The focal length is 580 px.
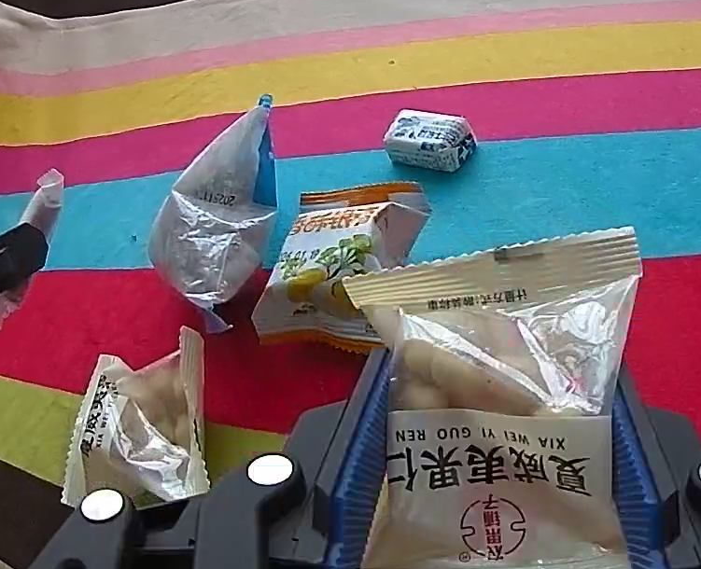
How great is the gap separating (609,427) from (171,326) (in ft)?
0.635

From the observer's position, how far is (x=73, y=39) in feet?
1.402

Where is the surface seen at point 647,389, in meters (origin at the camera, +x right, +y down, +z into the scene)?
(0.086, 0.033, 0.153)

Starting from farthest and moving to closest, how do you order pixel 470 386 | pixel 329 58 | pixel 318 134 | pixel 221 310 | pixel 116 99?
1. pixel 116 99
2. pixel 329 58
3. pixel 318 134
4. pixel 221 310
5. pixel 470 386

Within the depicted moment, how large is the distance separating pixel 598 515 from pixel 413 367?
4.6 cm

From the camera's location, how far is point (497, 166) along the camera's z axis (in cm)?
22.4

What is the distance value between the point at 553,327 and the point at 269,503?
62 millimetres

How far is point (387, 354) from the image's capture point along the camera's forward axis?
118 mm

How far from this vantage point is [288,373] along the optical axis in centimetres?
20.6

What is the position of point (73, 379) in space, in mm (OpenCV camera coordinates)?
(-133, 46, 247)

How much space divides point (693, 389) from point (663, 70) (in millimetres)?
159

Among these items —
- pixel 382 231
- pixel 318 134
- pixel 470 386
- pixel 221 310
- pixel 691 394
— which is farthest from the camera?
pixel 318 134

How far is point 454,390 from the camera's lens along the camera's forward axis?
4.26 inches

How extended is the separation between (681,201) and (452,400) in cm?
13.5

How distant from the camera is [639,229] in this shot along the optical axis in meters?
0.183

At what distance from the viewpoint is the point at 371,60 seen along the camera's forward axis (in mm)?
302

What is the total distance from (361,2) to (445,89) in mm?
120

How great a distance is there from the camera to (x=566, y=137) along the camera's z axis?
0.721 ft

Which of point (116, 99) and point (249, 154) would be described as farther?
point (116, 99)

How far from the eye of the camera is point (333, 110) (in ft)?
0.940

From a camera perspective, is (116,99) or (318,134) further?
(116,99)

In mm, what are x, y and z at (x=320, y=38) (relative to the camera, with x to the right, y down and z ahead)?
(-24, -149, 332)
